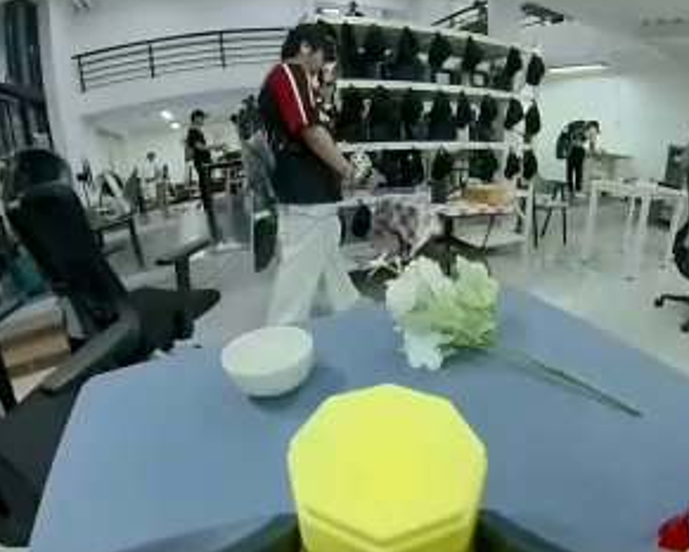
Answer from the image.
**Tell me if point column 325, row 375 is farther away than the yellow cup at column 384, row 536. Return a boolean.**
True

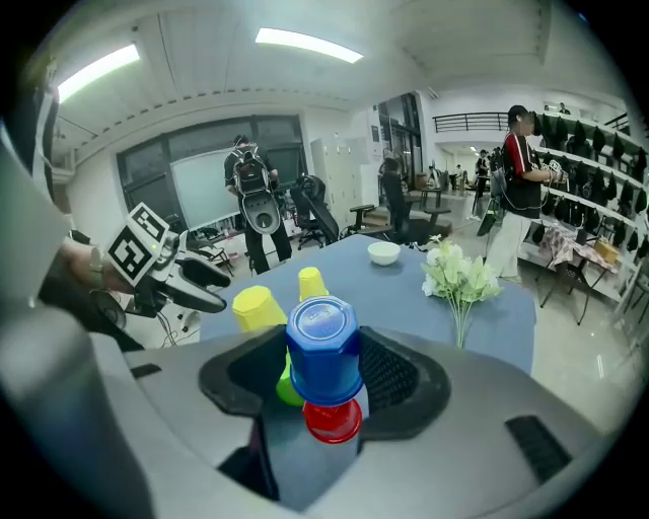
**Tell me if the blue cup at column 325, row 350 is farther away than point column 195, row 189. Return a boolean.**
False

